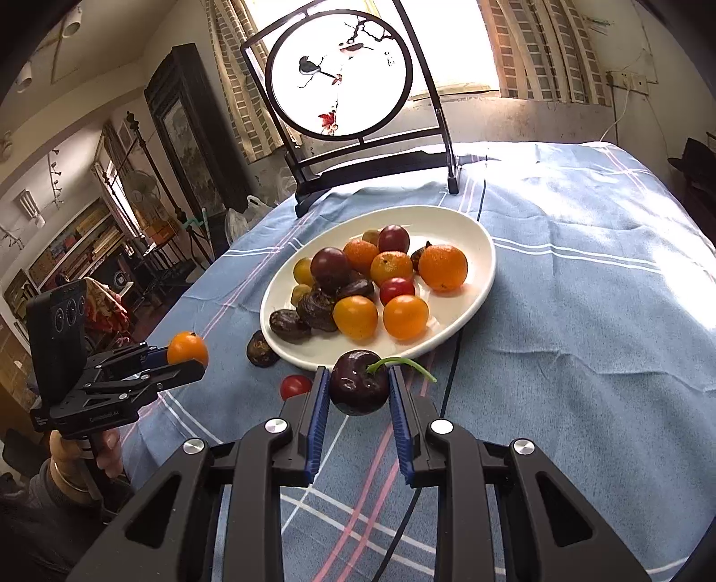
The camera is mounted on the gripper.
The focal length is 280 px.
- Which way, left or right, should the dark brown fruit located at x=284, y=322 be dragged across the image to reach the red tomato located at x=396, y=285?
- Right
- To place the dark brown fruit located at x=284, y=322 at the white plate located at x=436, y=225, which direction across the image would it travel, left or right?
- Right
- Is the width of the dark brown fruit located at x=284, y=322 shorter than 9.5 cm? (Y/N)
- Y
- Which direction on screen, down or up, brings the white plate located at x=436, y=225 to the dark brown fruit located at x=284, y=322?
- Down
